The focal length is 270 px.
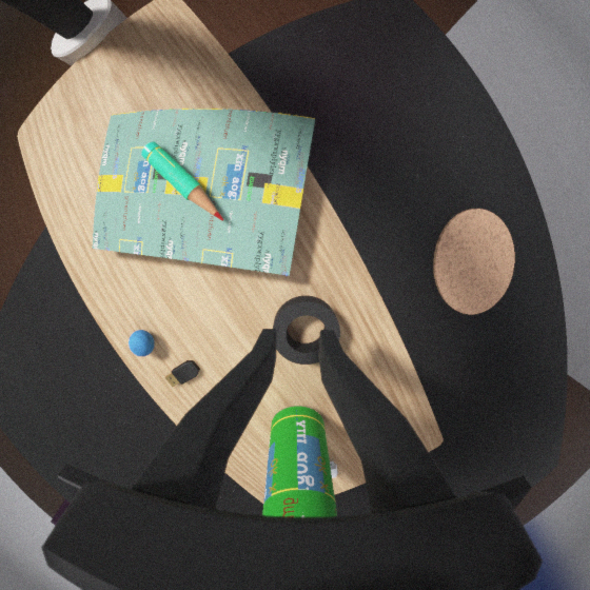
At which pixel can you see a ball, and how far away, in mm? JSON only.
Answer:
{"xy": [141, 342], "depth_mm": 212}

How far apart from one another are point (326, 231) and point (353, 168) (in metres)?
0.06

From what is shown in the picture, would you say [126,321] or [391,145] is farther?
[126,321]

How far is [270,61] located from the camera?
173 millimetres

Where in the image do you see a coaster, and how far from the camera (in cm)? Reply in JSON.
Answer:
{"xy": [473, 261], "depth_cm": 21.4}

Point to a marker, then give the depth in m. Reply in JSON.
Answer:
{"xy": [178, 177], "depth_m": 0.166}

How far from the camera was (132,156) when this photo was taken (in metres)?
0.17

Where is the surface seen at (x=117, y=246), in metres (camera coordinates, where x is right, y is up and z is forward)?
(-0.146, 0.040, 0.191)

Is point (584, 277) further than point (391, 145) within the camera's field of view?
Yes

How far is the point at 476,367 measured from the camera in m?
0.25

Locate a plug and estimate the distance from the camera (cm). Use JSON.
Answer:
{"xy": [183, 373], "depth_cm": 23.6}

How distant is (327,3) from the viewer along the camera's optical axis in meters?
0.65

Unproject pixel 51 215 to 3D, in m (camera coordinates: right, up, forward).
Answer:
(-0.257, 0.084, 0.201)

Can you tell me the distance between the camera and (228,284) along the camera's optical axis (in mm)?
222

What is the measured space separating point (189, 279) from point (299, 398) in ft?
0.49

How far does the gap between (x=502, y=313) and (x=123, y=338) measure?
38.9 cm

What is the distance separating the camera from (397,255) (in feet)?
0.71

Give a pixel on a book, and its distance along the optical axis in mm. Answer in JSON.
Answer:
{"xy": [228, 170], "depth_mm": 179}

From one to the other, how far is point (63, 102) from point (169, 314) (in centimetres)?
27.1

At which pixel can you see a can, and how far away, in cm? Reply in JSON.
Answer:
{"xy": [298, 466], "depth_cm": 17.4}

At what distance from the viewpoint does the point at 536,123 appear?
27.6 cm

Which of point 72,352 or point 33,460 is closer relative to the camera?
point 72,352

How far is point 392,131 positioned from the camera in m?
0.19
